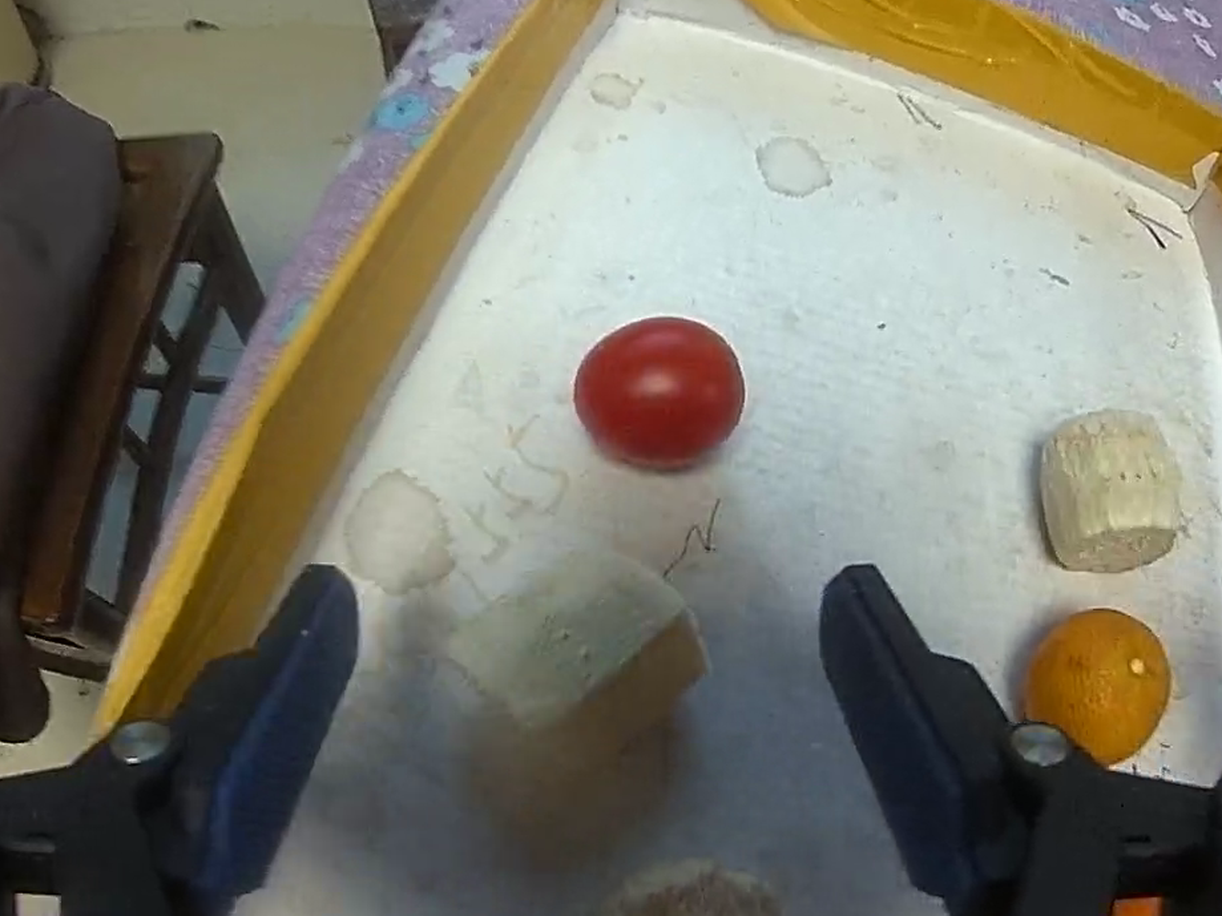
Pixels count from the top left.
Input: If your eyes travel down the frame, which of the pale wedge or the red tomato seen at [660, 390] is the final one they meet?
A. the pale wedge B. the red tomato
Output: A.
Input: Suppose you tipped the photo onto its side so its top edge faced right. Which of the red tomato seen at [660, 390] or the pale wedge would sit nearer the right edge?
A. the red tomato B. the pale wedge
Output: A.
